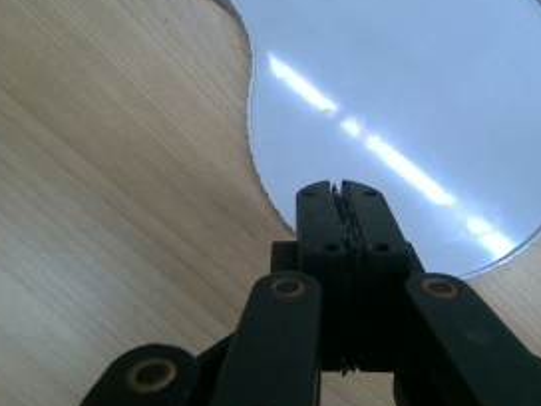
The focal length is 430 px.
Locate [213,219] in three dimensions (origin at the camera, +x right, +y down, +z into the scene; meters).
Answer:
(-0.029, 0.009, 0.230)

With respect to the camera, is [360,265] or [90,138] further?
[90,138]

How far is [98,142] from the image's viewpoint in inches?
9.25

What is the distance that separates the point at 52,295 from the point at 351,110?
184 mm

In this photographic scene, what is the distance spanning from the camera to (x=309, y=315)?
0.07 m

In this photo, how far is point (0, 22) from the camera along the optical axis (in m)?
0.24

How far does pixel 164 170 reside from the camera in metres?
0.23

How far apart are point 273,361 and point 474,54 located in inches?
8.08

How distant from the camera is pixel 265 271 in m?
0.23

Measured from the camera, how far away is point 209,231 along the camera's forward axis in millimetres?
230

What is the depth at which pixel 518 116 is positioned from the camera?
20.5cm

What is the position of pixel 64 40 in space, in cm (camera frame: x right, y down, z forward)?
(-10.9, -8.7, 23.6)

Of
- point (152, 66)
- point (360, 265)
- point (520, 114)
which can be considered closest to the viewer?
point (360, 265)

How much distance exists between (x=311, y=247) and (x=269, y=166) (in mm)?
134

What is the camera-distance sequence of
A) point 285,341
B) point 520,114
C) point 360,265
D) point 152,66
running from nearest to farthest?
point 285,341 < point 360,265 < point 520,114 < point 152,66

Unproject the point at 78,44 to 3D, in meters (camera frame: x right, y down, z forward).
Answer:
(-0.102, -0.084, 0.235)

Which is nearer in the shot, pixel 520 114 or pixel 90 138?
pixel 520 114

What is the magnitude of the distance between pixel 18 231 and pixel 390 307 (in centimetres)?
22.3

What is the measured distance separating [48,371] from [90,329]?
0.105ft

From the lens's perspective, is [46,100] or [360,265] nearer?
[360,265]

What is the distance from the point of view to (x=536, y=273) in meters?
0.21

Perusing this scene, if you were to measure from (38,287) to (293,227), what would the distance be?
0.14 meters

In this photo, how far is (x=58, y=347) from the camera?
0.24 metres
